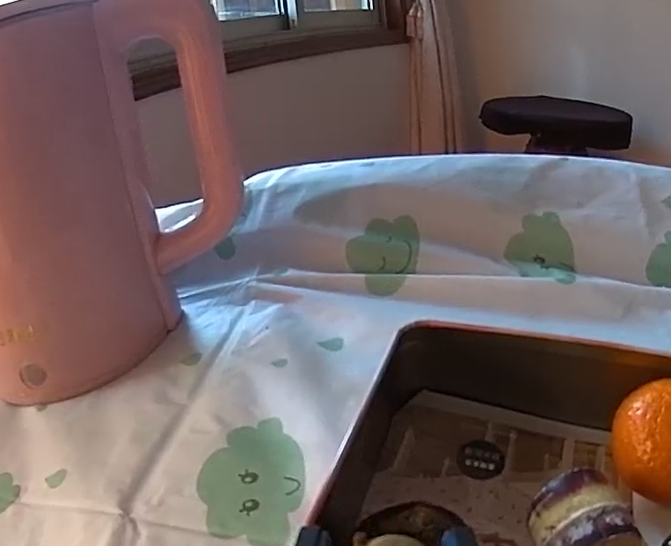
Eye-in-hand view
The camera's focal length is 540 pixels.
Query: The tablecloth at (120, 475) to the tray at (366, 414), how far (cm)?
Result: 12.0 cm or so.
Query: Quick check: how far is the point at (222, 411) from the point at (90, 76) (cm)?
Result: Somewhere around 18.2 cm.
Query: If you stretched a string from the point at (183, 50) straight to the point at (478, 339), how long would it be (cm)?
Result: The distance is about 20.4 cm.
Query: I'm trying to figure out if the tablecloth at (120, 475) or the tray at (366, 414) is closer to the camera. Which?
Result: The tray.
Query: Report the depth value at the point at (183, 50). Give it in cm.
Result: It's roughly 25.7 cm from the lens.
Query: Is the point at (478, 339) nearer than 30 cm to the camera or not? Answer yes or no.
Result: Yes
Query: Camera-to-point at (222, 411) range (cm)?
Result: Somewhere near 23.8 cm.
